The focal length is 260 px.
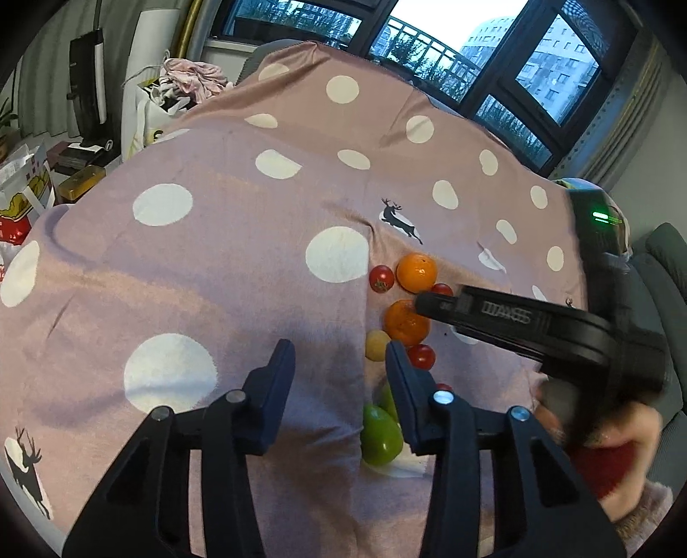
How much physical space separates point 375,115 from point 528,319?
52.4 cm

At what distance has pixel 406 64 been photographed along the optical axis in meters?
0.90

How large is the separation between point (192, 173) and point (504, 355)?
17.78 inches

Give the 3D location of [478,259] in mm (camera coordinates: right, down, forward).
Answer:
(231, -38, 415)

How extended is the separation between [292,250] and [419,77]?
4.064ft

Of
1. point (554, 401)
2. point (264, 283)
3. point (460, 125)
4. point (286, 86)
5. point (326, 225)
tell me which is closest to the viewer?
point (554, 401)

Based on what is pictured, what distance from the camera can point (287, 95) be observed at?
0.43 m

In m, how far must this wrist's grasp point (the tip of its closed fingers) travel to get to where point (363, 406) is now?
0.06

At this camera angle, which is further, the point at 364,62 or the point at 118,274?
the point at 364,62

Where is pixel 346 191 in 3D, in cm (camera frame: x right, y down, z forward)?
(0.3, -13.3, 37.5)

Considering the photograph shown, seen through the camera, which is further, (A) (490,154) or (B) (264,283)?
(A) (490,154)

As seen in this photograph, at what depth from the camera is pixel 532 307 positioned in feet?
0.31

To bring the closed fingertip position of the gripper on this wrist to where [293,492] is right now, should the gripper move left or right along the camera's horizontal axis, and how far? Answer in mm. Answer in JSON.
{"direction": "left", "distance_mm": 30}

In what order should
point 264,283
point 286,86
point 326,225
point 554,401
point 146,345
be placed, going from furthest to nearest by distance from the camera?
point 286,86, point 326,225, point 264,283, point 146,345, point 554,401

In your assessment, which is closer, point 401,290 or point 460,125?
point 401,290

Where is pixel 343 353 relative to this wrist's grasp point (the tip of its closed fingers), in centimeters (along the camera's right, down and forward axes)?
(0.0, 1.6, 5.0)

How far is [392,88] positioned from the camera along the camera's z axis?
448mm

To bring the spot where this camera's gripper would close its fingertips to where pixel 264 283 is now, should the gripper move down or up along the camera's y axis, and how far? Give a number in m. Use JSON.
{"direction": "up", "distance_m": 0.033}

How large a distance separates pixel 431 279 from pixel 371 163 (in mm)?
306

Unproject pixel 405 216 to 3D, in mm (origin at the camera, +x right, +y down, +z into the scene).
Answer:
(96, -102, 404)

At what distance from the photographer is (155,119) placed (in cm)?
35.3

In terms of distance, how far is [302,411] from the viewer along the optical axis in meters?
0.15

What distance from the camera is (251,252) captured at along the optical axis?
0.755 ft

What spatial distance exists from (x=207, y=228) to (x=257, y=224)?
0.168 feet

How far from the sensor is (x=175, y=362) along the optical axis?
0.14 metres

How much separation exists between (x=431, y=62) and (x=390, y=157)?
0.91m

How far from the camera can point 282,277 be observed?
226 millimetres
